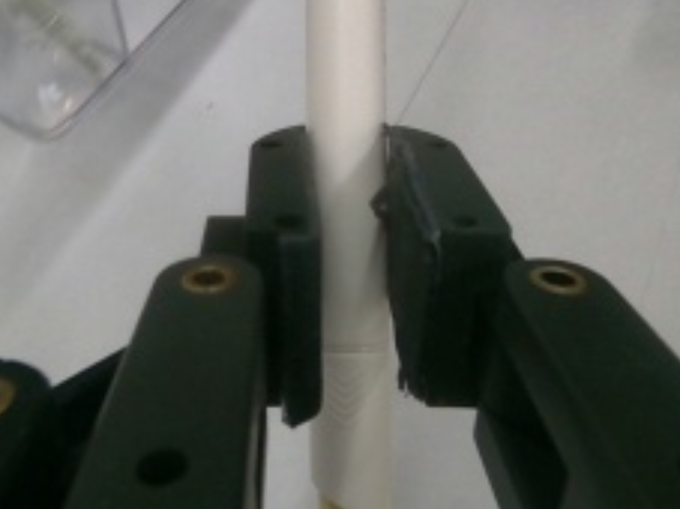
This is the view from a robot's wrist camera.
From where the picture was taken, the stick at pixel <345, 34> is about 9.2cm away.
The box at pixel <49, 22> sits 18.1cm from the camera.
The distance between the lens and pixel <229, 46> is 23.3cm.
